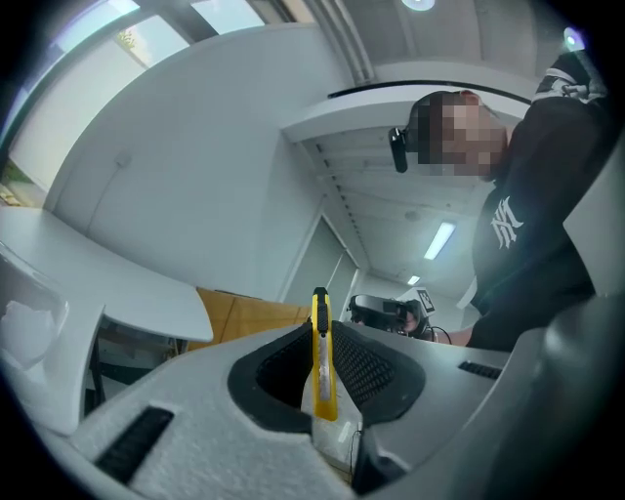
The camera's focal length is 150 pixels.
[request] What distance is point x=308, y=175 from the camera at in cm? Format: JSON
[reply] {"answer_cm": 190.2}
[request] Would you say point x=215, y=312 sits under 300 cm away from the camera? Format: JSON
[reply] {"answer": true}
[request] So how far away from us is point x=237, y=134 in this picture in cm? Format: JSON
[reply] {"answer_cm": 101.0}
